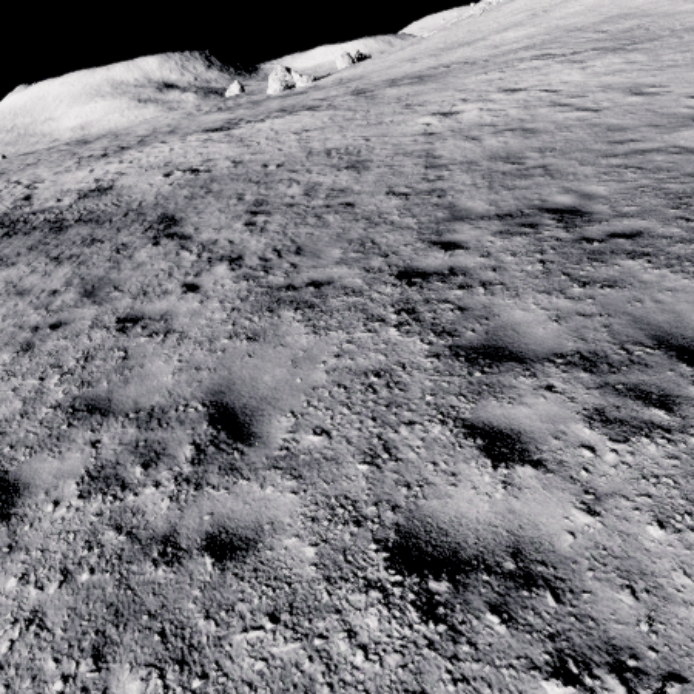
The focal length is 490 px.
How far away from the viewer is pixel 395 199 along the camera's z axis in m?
9.82

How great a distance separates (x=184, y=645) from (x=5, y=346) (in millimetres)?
6297

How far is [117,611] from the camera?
10.8ft

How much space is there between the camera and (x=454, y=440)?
3809 mm

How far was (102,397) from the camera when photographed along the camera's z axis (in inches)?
219

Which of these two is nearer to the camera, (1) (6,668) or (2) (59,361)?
(1) (6,668)

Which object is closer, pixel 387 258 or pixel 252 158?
pixel 387 258

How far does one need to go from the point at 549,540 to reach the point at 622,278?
349 centimetres

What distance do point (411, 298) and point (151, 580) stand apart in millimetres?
3857

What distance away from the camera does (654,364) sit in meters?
3.99

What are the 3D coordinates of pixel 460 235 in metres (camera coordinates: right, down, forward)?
(1.75, -1.75, 7.38)

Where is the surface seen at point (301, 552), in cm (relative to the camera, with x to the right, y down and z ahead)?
(-28, 127, 331)

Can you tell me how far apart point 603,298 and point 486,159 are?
282 inches

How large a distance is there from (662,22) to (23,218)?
29.0 metres

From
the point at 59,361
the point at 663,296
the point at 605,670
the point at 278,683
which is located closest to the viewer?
the point at 605,670

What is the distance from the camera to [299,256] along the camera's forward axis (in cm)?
809

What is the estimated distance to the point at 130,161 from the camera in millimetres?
27283

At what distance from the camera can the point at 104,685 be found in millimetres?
2918

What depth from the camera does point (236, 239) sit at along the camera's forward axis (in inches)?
384

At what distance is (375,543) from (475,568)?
63 centimetres

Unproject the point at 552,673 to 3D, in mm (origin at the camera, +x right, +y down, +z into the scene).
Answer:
(957, 1484, 2433)

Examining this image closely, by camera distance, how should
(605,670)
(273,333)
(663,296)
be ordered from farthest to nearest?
(273,333) → (663,296) → (605,670)

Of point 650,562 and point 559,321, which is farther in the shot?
point 559,321
